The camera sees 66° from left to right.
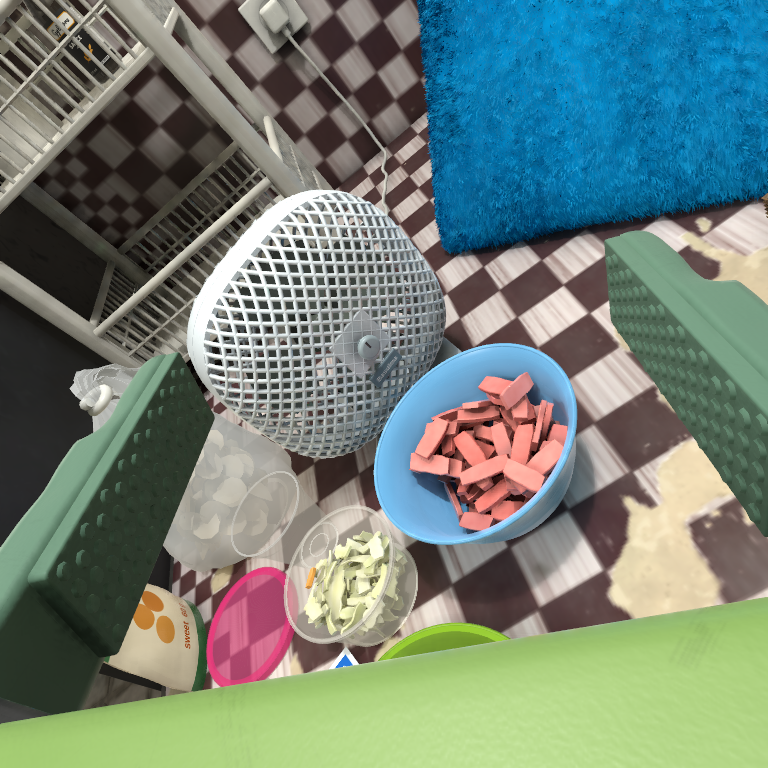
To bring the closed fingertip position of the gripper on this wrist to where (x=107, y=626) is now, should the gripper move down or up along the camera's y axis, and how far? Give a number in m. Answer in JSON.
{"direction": "down", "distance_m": 0.053}

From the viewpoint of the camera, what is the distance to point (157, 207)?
1.139m

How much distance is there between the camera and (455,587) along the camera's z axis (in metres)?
0.517

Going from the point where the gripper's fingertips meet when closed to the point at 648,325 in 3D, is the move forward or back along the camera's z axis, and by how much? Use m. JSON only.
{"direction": "back", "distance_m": 0.031}

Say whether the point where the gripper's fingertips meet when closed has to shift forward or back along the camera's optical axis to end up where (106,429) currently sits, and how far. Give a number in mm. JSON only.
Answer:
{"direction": "back", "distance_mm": 24}

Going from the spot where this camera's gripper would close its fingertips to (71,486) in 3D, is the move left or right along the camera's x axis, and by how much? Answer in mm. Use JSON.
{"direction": "left", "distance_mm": 59}

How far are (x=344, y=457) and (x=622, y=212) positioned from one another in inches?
16.39

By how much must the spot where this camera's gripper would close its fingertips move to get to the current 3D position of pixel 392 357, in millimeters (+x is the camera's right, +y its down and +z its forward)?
(6, -14, 430)

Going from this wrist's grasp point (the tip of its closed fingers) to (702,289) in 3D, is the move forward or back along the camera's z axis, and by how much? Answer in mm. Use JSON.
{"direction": "back", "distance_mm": 44}

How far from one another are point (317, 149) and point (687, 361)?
1.151 metres

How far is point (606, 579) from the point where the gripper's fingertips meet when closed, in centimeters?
37.7

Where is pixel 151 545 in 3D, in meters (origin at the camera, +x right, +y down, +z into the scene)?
(-0.047, 0.032, 0.118)

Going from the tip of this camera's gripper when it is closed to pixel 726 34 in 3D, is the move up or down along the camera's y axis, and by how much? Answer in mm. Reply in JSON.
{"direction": "up", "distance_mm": 298}

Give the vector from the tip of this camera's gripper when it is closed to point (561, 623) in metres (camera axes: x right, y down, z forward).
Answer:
(0.133, 0.194, 0.300)

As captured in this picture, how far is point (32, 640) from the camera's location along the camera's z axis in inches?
3.50

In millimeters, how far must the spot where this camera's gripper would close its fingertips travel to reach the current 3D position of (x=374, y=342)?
395

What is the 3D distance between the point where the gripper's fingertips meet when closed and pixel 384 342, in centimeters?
42.3

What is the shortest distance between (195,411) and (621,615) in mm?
387

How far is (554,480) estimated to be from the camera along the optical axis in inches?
16.54

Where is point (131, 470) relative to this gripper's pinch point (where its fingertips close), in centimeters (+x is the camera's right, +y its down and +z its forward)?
(-5.2, 2.9, -2.9)
